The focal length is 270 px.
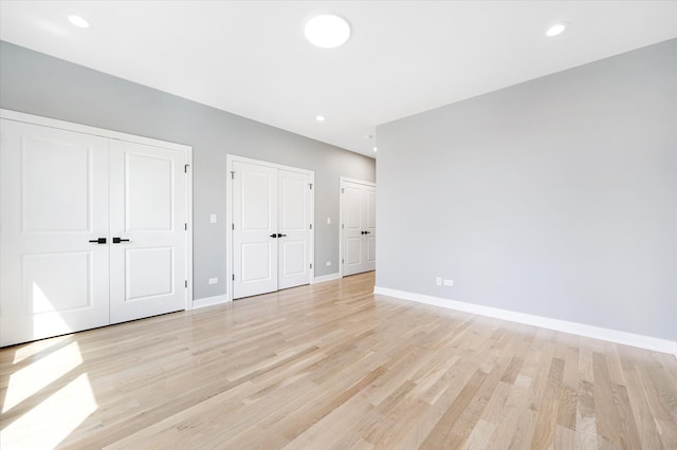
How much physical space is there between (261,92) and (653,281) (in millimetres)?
4590

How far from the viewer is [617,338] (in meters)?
2.63

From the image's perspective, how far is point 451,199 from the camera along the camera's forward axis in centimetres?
375

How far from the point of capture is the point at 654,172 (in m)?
2.52

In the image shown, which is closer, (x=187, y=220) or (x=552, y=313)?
(x=552, y=313)

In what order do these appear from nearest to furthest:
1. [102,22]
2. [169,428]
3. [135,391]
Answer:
[169,428] → [135,391] → [102,22]

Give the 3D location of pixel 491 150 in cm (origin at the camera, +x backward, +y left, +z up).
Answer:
(-341, -193, 94)

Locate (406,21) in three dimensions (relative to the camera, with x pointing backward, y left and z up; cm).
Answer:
(-224, -57, 169)

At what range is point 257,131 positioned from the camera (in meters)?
4.44

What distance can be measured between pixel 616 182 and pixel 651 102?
764 millimetres

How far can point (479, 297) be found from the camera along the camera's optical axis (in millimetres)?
3475

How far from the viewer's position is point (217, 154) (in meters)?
3.97

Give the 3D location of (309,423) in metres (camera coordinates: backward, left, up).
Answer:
(-1.55, 0.17, -1.14)

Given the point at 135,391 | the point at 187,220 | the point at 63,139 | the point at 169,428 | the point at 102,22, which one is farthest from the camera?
the point at 187,220

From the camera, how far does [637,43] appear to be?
98.9 inches

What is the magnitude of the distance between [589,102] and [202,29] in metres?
3.85

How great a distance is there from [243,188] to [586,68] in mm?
4474

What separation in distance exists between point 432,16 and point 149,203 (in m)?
3.60

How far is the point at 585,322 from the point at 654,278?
0.70 metres

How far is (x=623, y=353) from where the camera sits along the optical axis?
7.93 ft

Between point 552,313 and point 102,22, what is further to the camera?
point 552,313

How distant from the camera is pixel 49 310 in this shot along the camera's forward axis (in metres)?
2.71

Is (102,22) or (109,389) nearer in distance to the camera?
(109,389)
